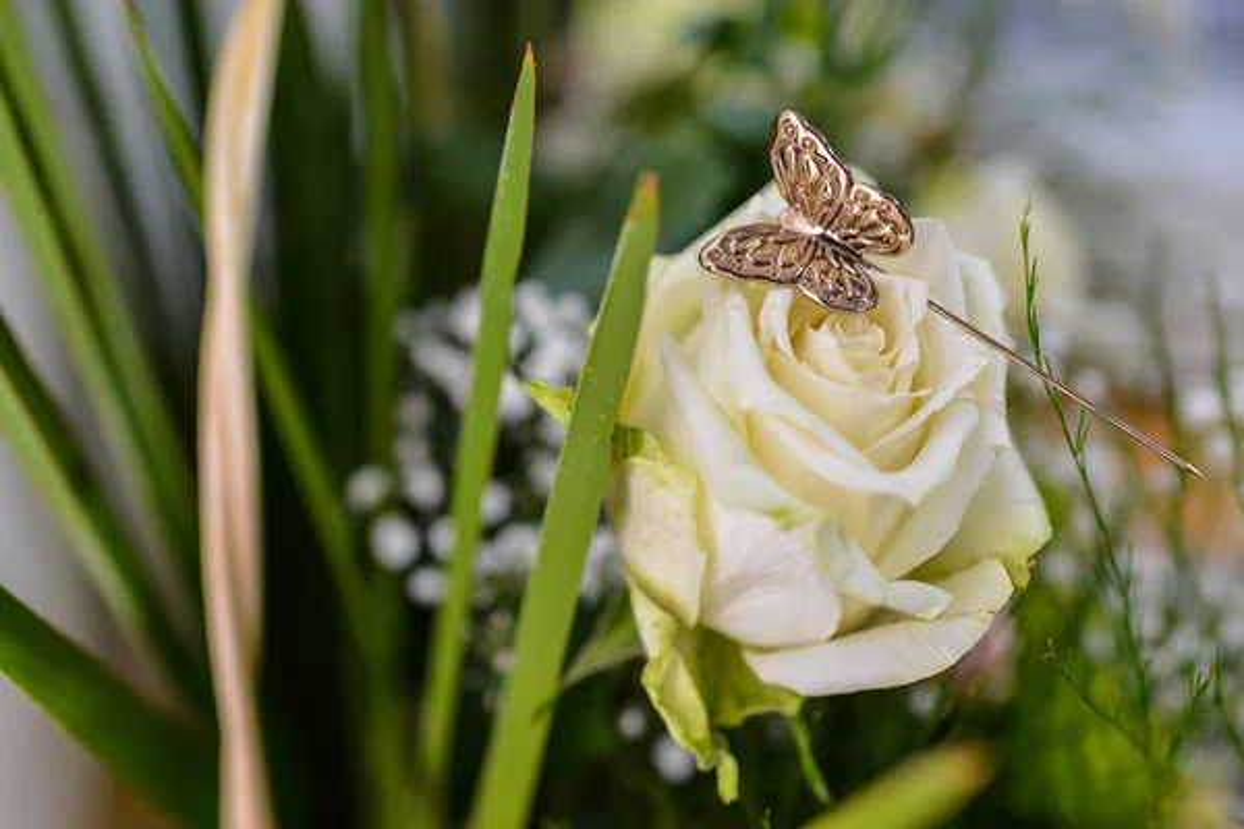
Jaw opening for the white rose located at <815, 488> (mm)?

54 millimeters

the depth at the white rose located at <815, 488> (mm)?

211 millimeters

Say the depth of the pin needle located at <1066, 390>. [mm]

207 millimeters

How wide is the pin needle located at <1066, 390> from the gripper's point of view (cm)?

0.1 centimeters

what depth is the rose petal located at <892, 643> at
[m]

0.213 meters

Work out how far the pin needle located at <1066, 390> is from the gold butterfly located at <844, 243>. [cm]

3.3 centimeters

